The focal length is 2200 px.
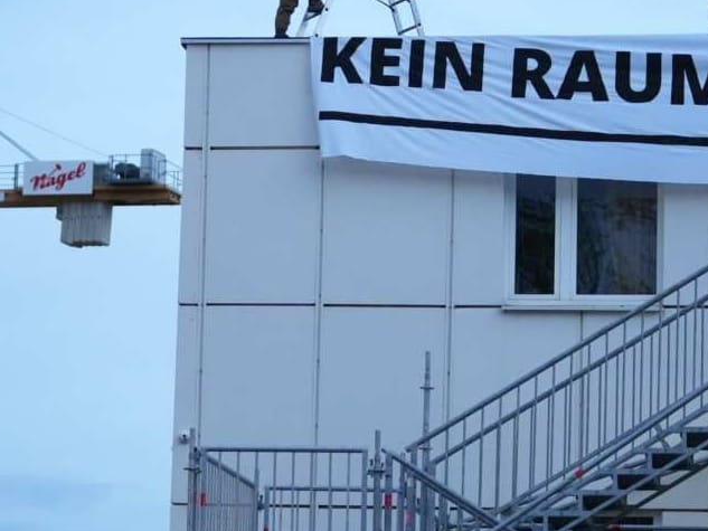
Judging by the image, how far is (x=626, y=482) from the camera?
1670cm

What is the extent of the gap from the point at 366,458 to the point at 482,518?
0.95m

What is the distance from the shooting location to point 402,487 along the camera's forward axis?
52.2ft

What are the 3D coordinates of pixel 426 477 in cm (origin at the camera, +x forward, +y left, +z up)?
(1570, -51, -150)

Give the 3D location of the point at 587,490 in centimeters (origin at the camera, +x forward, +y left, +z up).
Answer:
(1668, -175, -168)

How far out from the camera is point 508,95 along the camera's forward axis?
1908 centimetres

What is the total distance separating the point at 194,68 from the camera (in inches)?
762

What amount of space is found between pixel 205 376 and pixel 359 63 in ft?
9.87

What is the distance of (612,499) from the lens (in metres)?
16.4

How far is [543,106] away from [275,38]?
2421mm

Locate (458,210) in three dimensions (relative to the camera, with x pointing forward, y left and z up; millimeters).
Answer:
(18970, -891, 471)

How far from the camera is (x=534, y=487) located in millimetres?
16488

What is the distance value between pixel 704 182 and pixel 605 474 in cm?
331

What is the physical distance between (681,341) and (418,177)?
2.75m

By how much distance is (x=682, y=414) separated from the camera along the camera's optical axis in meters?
18.0

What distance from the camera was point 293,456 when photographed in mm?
17832

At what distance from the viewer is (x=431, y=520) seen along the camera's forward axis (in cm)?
1671

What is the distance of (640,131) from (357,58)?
2489 millimetres
